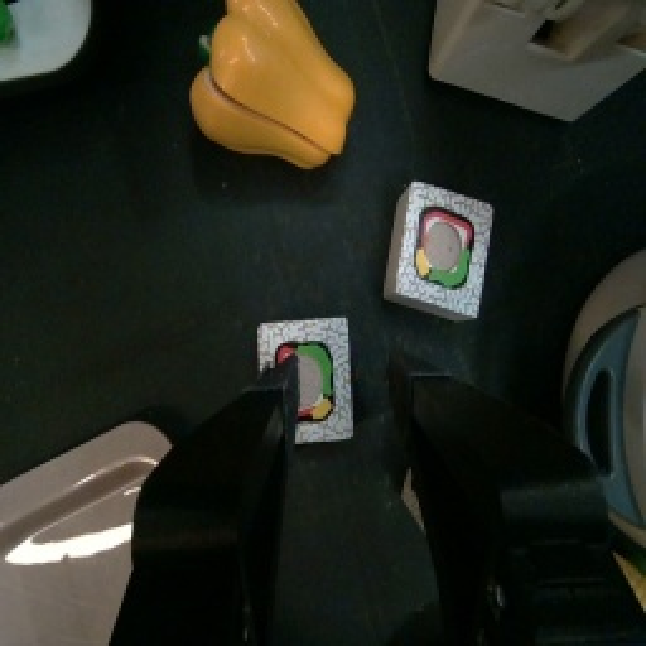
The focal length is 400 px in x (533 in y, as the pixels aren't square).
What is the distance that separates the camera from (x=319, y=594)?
0.173 metres

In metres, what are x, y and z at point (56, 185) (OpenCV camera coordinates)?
(-0.117, -0.044, 0.171)

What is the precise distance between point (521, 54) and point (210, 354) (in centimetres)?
16.0

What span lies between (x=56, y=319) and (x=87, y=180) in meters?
0.047

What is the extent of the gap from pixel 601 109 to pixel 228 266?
19.2cm

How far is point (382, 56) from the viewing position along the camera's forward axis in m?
0.187

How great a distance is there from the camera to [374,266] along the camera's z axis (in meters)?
0.182

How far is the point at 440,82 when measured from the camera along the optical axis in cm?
18.8

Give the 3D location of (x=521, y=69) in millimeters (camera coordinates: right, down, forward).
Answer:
(83, -80, 167)

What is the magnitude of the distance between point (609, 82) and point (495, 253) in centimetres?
6.8

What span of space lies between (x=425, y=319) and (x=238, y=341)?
0.279 ft

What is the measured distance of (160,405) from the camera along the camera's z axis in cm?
17.1

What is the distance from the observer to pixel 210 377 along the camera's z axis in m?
0.173

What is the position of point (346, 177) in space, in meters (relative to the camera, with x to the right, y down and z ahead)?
(0.010, -0.049, 0.182)

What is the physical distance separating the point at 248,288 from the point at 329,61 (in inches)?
3.10

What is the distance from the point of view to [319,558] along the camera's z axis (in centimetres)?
17.4

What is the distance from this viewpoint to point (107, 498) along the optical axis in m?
0.166

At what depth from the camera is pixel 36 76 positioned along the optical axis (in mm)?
152
